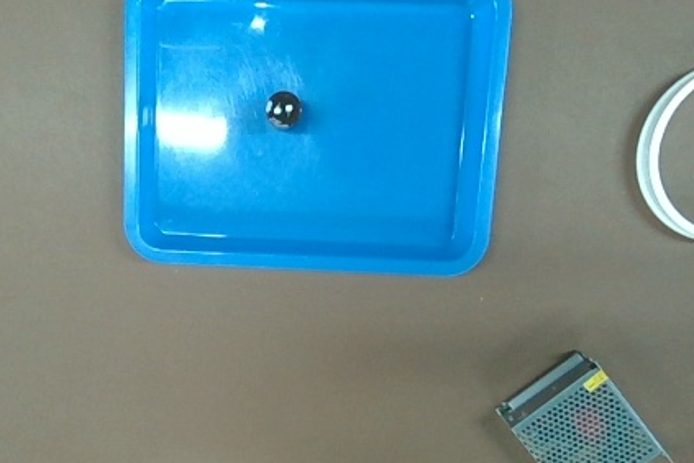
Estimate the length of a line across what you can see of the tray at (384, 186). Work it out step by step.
Real size ≈ 33.4 cm
Edges: (123, 108), (501, 123)
Size in pixels = √((501 − 123)² + (123 − 108)²) = 378 px
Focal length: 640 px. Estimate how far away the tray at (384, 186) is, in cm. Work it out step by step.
Depth = focal length × real size / size in pixels = 640 × 33.4 / 378 = 56.6 cm
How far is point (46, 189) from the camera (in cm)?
61.1
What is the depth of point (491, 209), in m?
0.57
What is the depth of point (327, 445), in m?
0.65
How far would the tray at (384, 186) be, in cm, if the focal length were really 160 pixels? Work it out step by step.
Depth = focal length × real size / size in pixels = 160 × 33.4 / 378 = 14.1 cm
